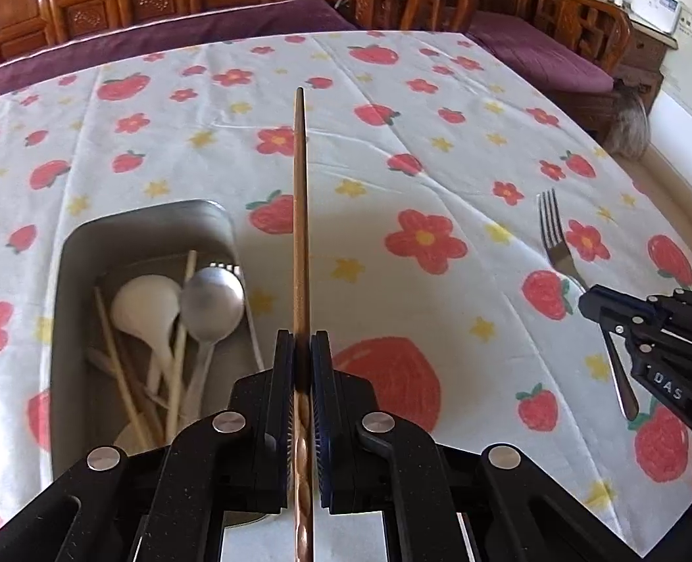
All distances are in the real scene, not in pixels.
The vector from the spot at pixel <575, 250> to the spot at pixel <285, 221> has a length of twenty-eight centimetres.
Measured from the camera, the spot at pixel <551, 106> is fifty-four centimetres away.
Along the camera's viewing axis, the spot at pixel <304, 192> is sixteen centimetres out.
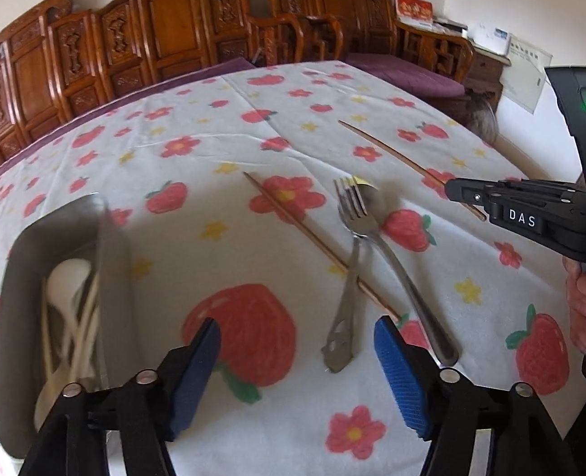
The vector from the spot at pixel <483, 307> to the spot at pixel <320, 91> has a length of forty-four centimetres.
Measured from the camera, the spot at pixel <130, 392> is six centimetres away.
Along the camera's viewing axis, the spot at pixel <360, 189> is twenty-four centimetres out.
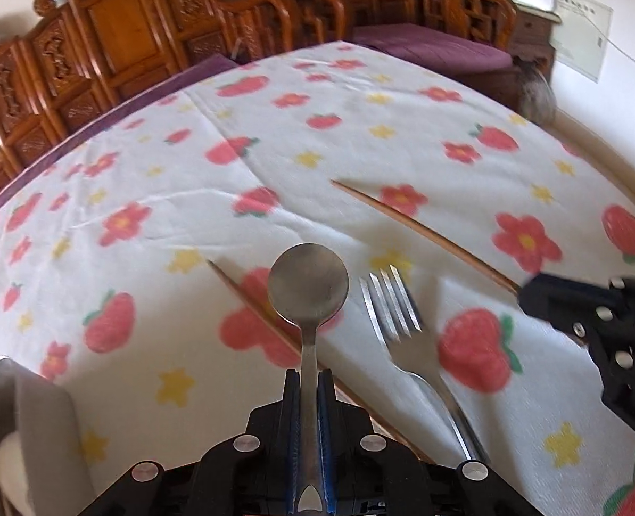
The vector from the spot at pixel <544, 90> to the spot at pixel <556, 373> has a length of one hundred sixty-seven centimetres.
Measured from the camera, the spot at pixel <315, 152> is twenty-nine centimetres away.
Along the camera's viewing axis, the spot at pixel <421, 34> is ninety centimetres out.
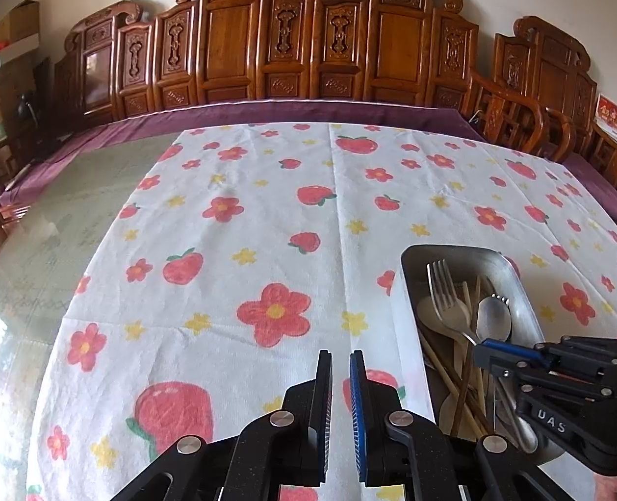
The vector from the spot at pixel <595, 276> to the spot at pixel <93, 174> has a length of ninety-six centimetres.
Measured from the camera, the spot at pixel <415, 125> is ninety-four centimetres away.
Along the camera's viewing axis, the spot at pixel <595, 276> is thirty-one centimetres out.
